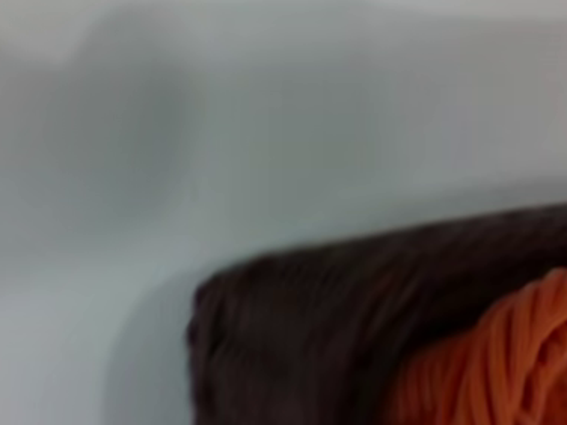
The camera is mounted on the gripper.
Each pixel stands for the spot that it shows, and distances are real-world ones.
How long would a straight line from the point at 275,130 to the point at 246,163 be?
=> 14 mm.
Could you estimate how far the point at 331,107 is from the camera?
=> 285 mm.
Tell me the distance from the camera to the point at 92,205.
=> 249 mm.
If I'm looking through this camera, how far away is the point at 116,299?
=> 259 mm.
What is the depth value of the point at 106,76?
=> 244 mm.
Could you estimate how far the point at 246,163 is from the camera?
=> 273 mm.
From the point at 331,107, how far is the point at 193,42?
=> 52 mm.
Between the point at 106,76 and the point at 92,205, what's the distance?
=> 35 mm.
